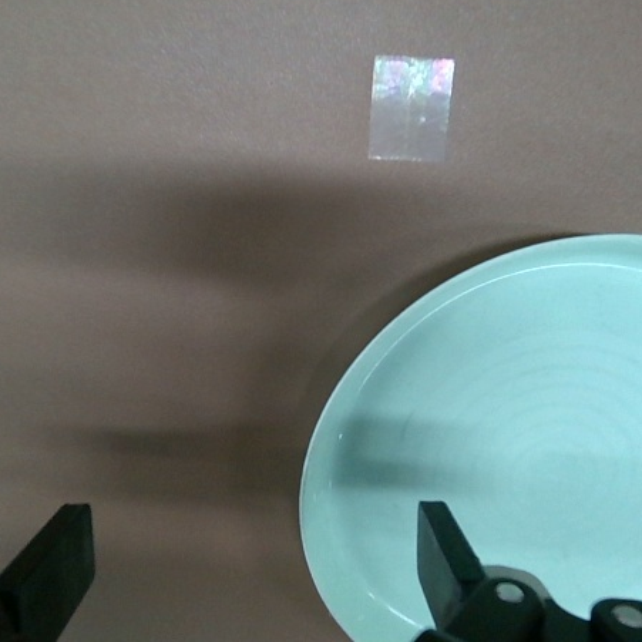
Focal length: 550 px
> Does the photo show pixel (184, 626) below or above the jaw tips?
In the photo, pixel (184, 626) is below the jaw tips.
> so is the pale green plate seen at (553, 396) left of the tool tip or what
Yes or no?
No
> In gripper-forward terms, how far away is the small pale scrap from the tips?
1.2 cm.
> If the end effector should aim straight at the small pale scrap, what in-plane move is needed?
4.6 cm right and 12.7 cm up to line up with the small pale scrap.
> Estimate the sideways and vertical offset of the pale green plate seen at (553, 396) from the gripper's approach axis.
In gripper coordinates, pointing the fingers straight at the pale green plate seen at (553, 396) calls for a shift of 10.2 cm right and 2.8 cm up.
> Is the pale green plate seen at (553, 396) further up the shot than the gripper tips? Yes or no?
Yes.
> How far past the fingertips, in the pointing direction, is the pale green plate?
Approximately 3.0 cm.
